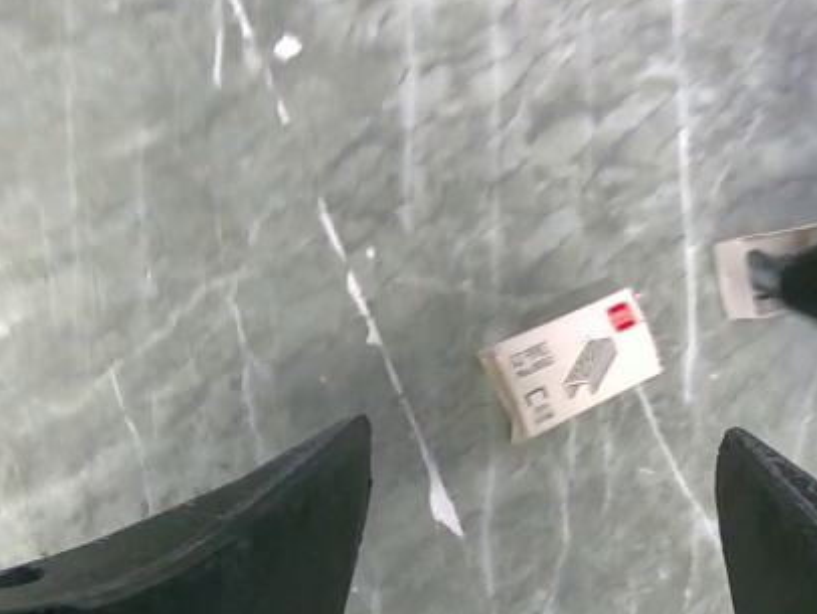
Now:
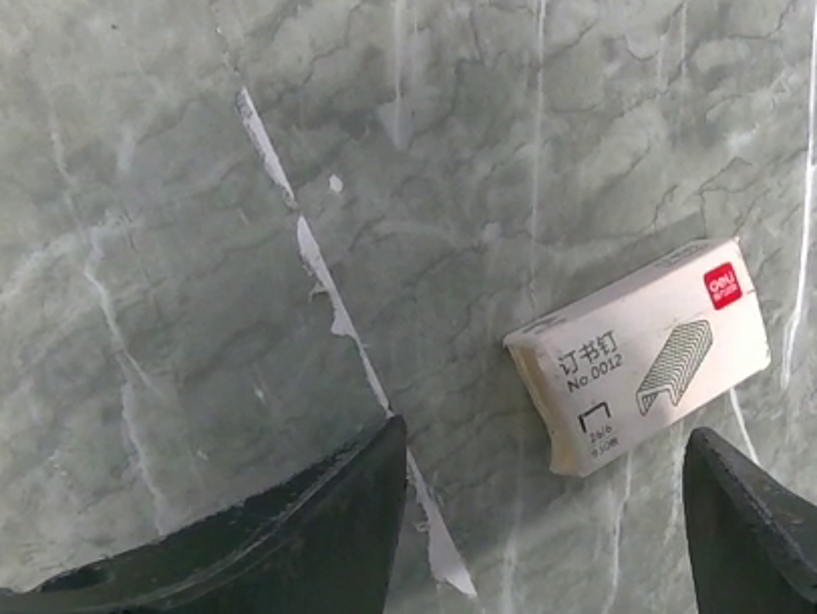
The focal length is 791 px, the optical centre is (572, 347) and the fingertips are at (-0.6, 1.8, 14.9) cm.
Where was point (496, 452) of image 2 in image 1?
[475, 432]
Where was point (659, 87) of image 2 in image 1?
[575, 196]
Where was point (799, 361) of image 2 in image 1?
[697, 385]
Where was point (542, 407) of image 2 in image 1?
[504, 399]
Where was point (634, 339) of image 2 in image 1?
[561, 347]
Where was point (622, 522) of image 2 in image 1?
[569, 494]
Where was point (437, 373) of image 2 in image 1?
[434, 374]
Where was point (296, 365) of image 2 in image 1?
[345, 362]
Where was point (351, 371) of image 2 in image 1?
[378, 368]
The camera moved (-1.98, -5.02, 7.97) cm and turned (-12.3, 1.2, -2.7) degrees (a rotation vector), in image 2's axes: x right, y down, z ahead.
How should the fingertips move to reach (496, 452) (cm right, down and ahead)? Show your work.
In image 1: (475, 432)
Lens distortion: small
With the camera's turn undone = (475, 432) rotated by (12.3, -1.2, 2.7) degrees = (458, 257)
Disparity in y = 257 − 452 = -195 px
Pixels from centre = 257 − 347 = -90 px
Depth = (focal length × move down − pixels from centre × move ahead) ÷ disparity = (791 × (-5.02) − (-90) × 7.97) ÷ (-195) = (-3970.82 − (-717.3)) ÷ (-195) = -3253.52 ÷ (-195) = 16.7 cm
Right of the camera = (x − centre x) × depth ÷ focal length = (496 − 572) × 16.7 ÷ 791 = -1.6 cm
Down from the camera = (y − centre y) × depth ÷ focal length = (452 − 347) × 16.7 ÷ 791 = 2.2 cm
Offset = (right, down, depth) − fingertips = (-1.6, 2.2, 16.7) − (-0.6, 1.8, 14.9) = (-1.0, 0.4, 1.8) cm
Would the fingertips close on that exact spot? maybe
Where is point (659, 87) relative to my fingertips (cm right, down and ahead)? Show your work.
In image 1: (575, 196)
Lens distortion: small
With the camera's turn undone = (575, 196) rotated by (12.3, -1.2, 2.7) degrees = (570, 9)
Disparity in x = 570 − 659 = -89 px
Pixels from centre = 570 − 572 = -2 px
Depth = (focal length × move right − pixels from centre × move ahead) ÷ disparity = (791 × (-1.98) − (-2) × 7.97) ÷ (-89) = (-1566.18 − (-15.94)) ÷ (-89) = -1550.24 ÷ (-89) = 17.4 cm
Right of the camera = (x − centre x) × depth ÷ focal length = (659 − 572) × 17.4 ÷ 791 = 1.9 cm
Down from the camera = (y − centre y) × depth ÷ focal length = (87 − 347) × 17.4 ÷ 791 = -5.7 cm
Offset = (right, down, depth) − fingertips = (1.9, -5.7, 17.4) − (-0.6, 1.8, 14.9) = (2.5, -7.5, 2.5) cm
Would the fingertips close on that exact spot? no
